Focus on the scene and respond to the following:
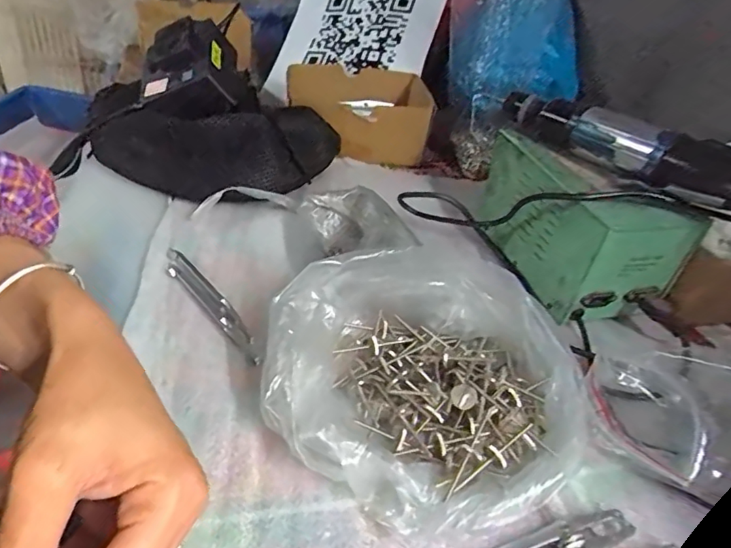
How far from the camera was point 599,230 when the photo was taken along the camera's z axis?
38.3 centimetres

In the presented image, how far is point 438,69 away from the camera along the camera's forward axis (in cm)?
63.3

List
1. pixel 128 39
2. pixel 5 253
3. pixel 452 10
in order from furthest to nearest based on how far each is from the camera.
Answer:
1. pixel 128 39
2. pixel 452 10
3. pixel 5 253

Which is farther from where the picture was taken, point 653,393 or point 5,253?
point 653,393

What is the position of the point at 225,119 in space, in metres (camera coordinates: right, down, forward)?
(-0.128, -0.141, 0.475)

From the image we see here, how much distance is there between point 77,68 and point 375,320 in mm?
1031

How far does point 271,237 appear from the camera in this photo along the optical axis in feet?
1.517

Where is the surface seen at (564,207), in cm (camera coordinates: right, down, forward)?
(14.8, -5.0, 41.1)

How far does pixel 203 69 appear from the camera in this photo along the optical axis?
0.458 m

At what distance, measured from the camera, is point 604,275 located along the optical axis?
1.325ft

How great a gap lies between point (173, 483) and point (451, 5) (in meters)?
0.586

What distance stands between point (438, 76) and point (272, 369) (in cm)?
45.6

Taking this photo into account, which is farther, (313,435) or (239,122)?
(239,122)

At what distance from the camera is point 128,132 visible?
504mm

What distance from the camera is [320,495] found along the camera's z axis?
28.9 centimetres

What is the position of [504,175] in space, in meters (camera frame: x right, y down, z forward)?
(0.122, -0.087, 0.483)

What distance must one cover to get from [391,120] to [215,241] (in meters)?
0.232

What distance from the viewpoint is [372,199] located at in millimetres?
460

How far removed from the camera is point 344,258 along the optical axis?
1.192ft

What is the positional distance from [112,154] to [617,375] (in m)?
0.485

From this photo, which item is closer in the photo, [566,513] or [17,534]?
[17,534]

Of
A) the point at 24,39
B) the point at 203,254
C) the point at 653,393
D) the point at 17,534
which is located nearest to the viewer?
the point at 17,534

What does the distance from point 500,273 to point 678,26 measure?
0.276 meters
